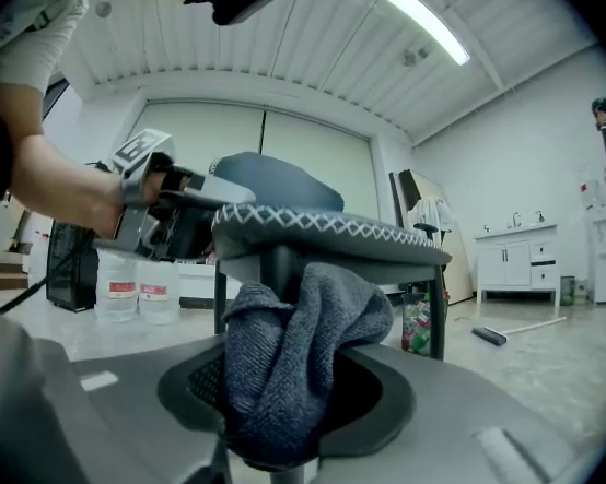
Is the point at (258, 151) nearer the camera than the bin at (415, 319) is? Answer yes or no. no
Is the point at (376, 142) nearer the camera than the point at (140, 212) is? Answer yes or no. no
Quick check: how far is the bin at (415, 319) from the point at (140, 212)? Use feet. 3.2ft
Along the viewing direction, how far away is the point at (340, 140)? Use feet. 8.0ft
